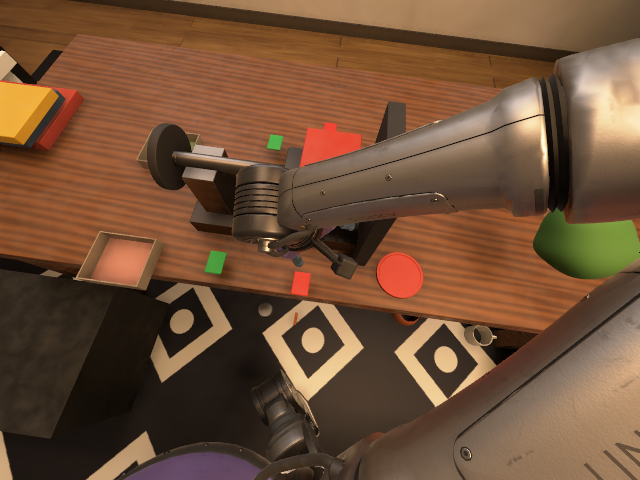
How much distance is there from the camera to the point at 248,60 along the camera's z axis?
0.884 metres

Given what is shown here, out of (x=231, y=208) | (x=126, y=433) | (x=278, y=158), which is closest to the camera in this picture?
(x=231, y=208)

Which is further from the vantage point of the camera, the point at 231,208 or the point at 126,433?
the point at 126,433

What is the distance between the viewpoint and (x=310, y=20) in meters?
2.064

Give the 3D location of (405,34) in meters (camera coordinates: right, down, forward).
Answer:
(0.673, -1.617, 2.066)

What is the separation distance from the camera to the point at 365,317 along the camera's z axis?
4.132 feet

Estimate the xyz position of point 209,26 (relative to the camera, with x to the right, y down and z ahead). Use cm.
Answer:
(-88.6, -171.2, 210.6)

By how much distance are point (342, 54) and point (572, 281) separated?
213.3 cm

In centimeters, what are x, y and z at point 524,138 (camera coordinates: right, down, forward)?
(8.7, -4.3, 11.2)

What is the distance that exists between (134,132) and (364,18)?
2074mm

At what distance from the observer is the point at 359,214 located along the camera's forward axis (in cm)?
18.8

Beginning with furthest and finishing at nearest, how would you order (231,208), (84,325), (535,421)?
1. (84,325)
2. (231,208)
3. (535,421)

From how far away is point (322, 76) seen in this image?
0.868 m

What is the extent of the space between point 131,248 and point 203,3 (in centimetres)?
242.3

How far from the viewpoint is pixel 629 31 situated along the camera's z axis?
1.874 m

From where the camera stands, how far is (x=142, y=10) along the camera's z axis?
2.151 m

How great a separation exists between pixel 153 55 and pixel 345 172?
3.494 ft

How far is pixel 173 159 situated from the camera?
0.483 meters

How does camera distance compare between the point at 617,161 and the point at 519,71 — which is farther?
the point at 519,71

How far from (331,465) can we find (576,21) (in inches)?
118.36

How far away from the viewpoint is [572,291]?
61.5 cm

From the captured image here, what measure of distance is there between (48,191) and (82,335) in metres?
0.474

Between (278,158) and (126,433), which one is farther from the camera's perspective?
(126,433)
